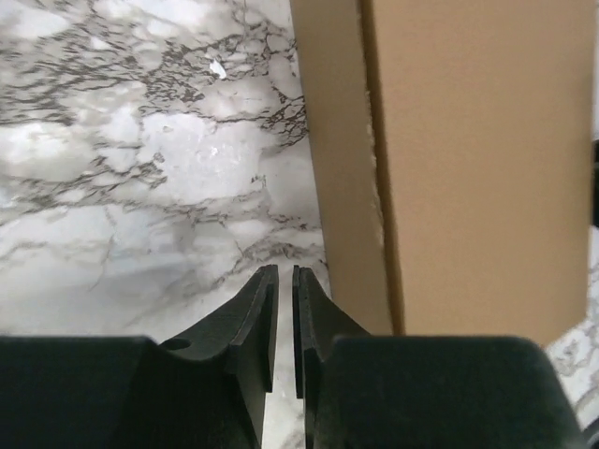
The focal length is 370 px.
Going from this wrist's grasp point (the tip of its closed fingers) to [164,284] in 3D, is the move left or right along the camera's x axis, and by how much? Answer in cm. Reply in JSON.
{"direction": "left", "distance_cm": 5.8}

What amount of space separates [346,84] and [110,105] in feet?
0.324

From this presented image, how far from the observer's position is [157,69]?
0.159 meters

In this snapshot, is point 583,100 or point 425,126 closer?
point 425,126

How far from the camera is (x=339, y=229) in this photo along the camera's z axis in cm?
19.2

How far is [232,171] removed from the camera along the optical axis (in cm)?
18.1

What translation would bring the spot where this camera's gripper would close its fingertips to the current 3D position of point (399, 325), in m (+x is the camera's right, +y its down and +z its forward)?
(0.050, 0.025, 0.015)

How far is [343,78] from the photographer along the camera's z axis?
15.5 cm

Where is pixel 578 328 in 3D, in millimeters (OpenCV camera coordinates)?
(308, 111, 404)

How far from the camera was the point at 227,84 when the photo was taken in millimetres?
175

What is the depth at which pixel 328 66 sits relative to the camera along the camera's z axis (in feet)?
0.539

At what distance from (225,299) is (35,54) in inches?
5.10

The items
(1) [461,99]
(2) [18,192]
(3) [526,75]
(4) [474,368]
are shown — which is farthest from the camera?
(3) [526,75]

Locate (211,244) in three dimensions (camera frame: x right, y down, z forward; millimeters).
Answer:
(-45, 8, 181)

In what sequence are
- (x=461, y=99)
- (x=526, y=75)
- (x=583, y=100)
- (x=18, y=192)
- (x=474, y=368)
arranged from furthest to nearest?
(x=583, y=100), (x=526, y=75), (x=461, y=99), (x=18, y=192), (x=474, y=368)

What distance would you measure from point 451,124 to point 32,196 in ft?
0.578

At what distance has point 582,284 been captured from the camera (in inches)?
9.82

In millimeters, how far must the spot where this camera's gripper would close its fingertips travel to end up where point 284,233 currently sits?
54

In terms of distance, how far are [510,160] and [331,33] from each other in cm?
11.2

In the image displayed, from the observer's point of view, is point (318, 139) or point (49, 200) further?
point (318, 139)

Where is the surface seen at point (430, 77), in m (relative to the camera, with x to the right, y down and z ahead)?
(0.053, -0.063, 0.152)

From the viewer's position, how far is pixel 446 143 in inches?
6.36

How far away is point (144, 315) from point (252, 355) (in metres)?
0.103

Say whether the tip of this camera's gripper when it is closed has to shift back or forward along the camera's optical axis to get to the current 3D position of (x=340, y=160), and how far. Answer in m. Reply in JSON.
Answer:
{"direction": "forward", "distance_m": 0.024}

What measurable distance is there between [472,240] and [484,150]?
4.4cm

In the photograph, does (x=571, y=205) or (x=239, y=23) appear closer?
(x=239, y=23)

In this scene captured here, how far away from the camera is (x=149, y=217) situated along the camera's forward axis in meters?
0.165
